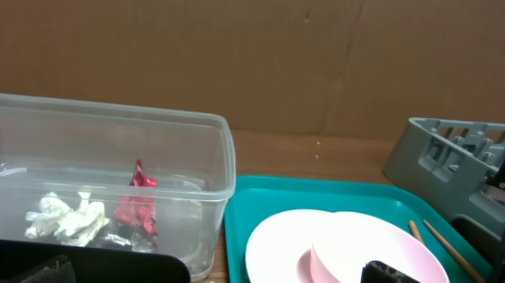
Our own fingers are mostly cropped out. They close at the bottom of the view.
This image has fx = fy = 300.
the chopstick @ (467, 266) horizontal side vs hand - right
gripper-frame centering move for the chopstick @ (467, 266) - right 28.8 centimeters, then down 18.3 centimeters
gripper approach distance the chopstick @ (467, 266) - 18.8 centimeters
